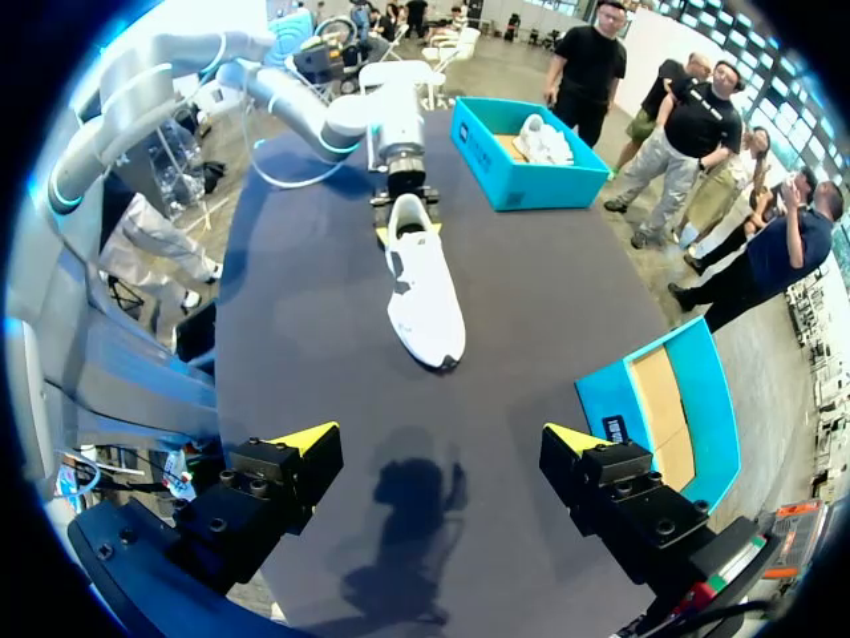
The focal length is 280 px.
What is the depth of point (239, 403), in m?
0.382
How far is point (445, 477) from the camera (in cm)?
38.2
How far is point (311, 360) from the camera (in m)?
0.429
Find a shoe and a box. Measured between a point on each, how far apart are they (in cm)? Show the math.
Shoe: at (423, 309), depth ≈ 40.5 cm
Box: at (514, 185), depth ≈ 52.8 cm
Gap in the image plane ≈ 32.9 cm
Depth gap = 52.8 - 40.5 = 12.3 cm
Straight-line distance = √(gap in the image plane² + depth gap²) = √(32.9² + 12.3²) = 35.1 cm
